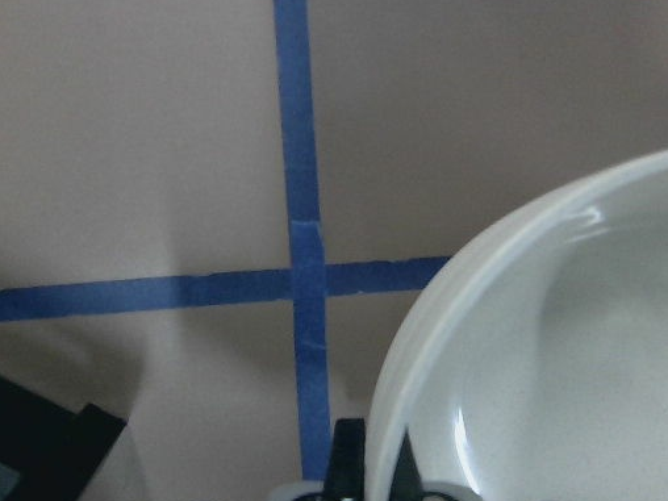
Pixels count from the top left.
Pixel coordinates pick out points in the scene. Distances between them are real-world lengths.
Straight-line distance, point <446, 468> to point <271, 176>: 107 mm.
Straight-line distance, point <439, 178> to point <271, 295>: 64 mm.
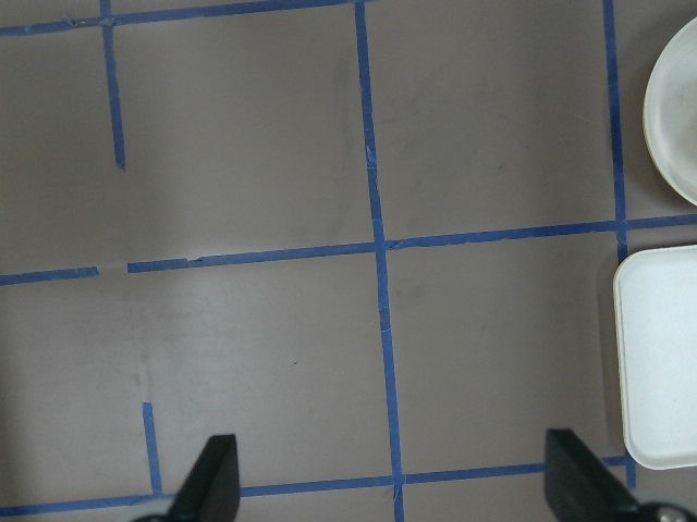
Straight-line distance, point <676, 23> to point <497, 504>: 505 mm.
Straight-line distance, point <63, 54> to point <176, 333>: 291 mm.
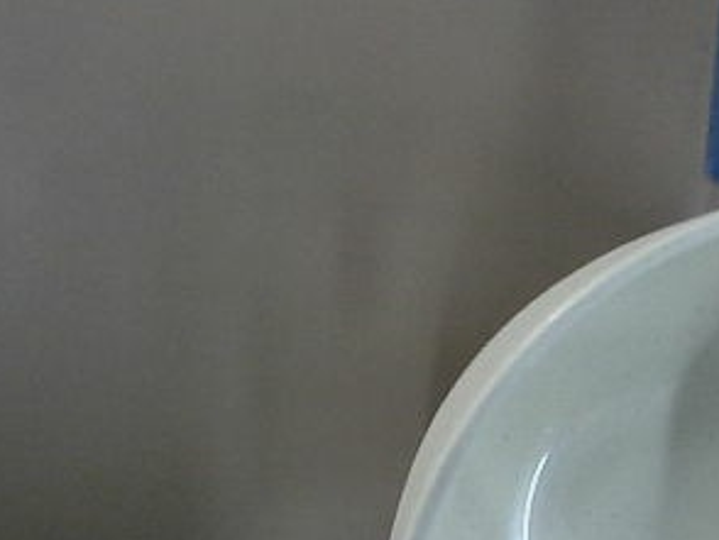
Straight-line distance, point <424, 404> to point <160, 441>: 55 mm.
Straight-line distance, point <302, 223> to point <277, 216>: 5 mm.
